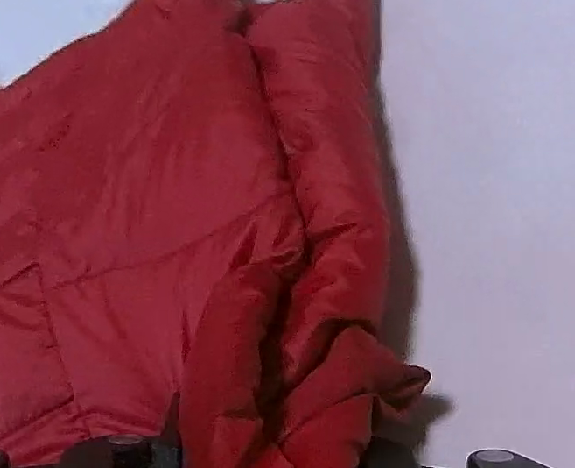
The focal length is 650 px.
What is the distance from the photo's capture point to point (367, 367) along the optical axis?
128mm

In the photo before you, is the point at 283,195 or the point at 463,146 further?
the point at 463,146

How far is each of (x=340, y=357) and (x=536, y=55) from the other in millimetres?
126

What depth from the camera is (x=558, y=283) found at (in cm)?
15.8

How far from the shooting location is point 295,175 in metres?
0.165

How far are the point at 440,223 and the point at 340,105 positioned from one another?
45mm

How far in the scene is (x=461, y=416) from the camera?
158 millimetres

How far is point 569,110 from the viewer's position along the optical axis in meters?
0.179

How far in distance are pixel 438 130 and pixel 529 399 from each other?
0.305ft

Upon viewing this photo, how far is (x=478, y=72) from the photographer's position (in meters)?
0.206

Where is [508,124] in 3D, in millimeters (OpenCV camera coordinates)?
(67, -33, 190)

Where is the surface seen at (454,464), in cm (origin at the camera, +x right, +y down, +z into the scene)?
(4.2, 5.7, 15.2)

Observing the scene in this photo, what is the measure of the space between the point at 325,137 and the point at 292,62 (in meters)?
0.034

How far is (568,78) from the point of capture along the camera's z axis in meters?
0.183

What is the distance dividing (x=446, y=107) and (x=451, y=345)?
0.081m

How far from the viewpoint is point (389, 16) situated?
243mm

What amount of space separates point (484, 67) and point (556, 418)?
11.7cm

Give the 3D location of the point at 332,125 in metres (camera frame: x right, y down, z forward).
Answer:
(0.012, -0.029, 0.174)

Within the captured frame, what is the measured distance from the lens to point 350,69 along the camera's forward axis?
197 mm

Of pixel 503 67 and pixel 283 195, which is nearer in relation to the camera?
pixel 283 195
